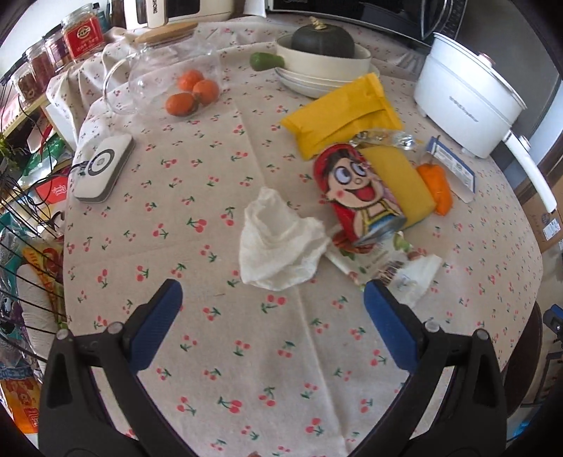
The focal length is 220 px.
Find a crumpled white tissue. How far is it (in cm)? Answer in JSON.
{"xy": [279, 241], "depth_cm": 15.2}
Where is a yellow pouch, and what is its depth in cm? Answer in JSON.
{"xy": [343, 112], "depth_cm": 19.5}
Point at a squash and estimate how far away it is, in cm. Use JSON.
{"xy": [322, 40], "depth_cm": 21.9}
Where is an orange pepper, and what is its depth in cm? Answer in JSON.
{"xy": [438, 186], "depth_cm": 17.8}
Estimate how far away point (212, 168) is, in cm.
20.9
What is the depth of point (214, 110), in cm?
25.9
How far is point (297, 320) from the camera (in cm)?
14.8
